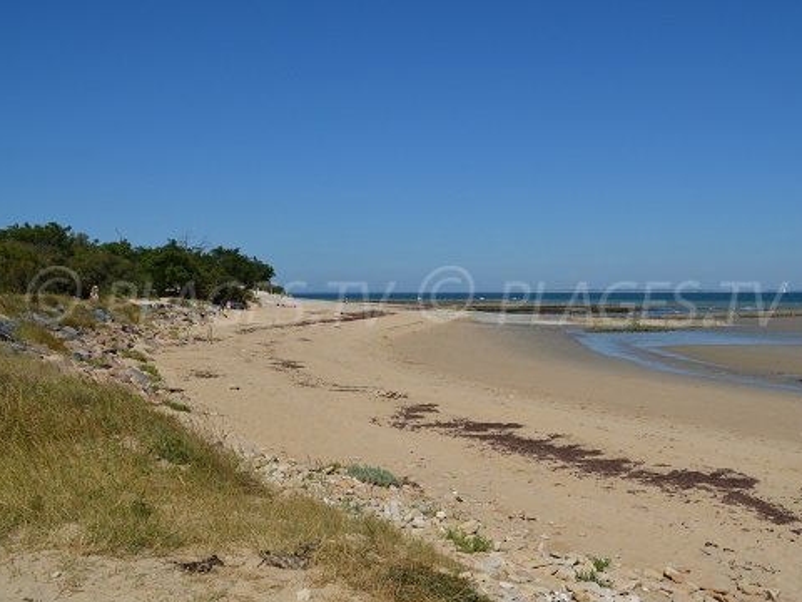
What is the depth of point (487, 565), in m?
6.734
